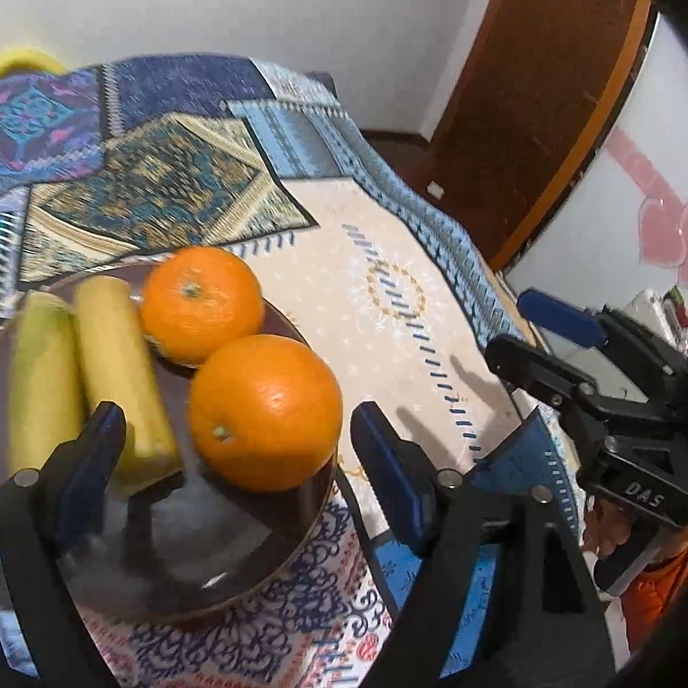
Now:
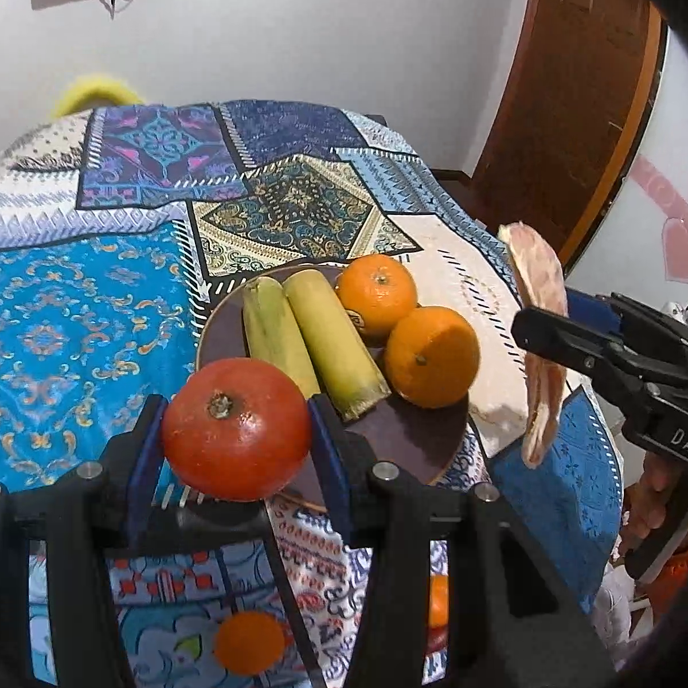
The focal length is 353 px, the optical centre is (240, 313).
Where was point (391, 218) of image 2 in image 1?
[285, 184]
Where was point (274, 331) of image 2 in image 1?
[31, 369]
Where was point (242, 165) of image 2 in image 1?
[108, 134]
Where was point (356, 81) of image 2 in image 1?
[301, 37]
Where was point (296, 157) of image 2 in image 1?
[167, 117]
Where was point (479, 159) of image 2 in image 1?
[439, 121]
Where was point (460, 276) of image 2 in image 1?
[369, 263]
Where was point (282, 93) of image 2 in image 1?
[218, 51]
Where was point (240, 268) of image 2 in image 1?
[59, 269]
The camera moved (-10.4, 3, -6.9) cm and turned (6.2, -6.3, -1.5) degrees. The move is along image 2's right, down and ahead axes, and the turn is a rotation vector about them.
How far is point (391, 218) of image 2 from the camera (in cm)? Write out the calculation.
Same point in image 1: (285, 184)
Lens distortion: too large to triangulate
Depth ≈ 39.3 cm
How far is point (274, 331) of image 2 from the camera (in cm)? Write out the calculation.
Same point in image 1: (31, 369)
Lens distortion: too large to triangulate
Depth ≈ 21.6 cm
